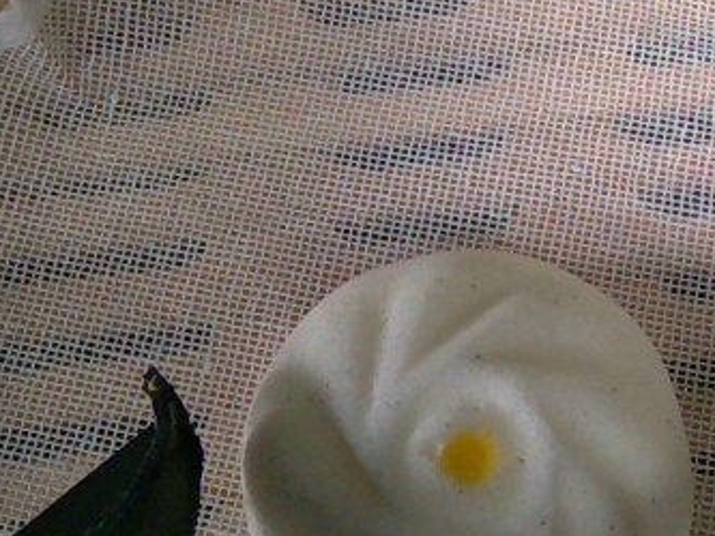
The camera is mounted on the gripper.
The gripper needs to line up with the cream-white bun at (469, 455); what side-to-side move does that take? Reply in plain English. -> Looks like 0.8 centimeters to the left.
